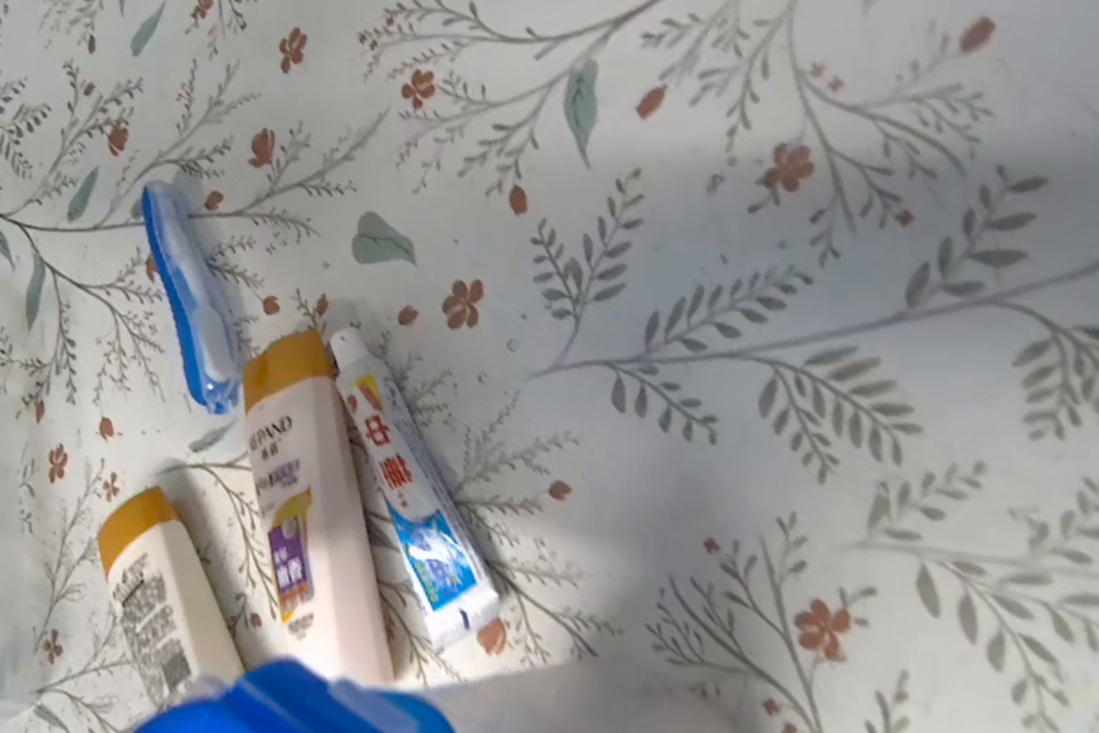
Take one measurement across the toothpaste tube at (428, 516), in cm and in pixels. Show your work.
Physical size ≈ 9.3 cm
Endpoints: (371, 352), (469, 635)
Size in pixels = √((469 − 371)² + (635 − 352)²) = 299 px
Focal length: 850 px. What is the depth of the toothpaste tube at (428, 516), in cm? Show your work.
Depth = focal length × physical size ÷ size in pixels = 850 × 9.3 ÷ 299 = 26.4 cm
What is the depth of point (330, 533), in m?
0.272
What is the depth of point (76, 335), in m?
0.411
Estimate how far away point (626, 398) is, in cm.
25.1
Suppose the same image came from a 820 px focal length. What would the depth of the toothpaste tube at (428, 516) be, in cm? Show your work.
Depth = focal length × physical size ÷ size in pixels = 820 × 9.3 ÷ 299 = 25.5 cm
